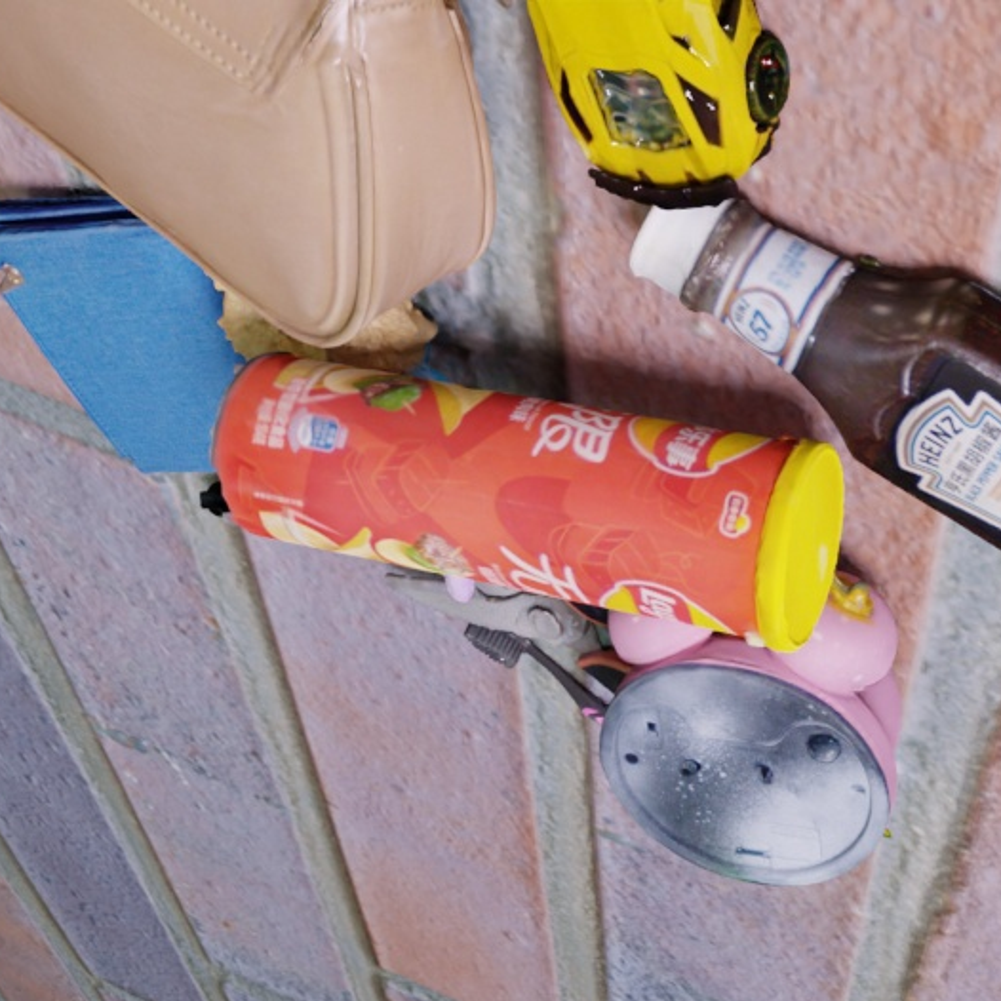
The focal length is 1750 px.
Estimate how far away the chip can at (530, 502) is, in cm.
61.1
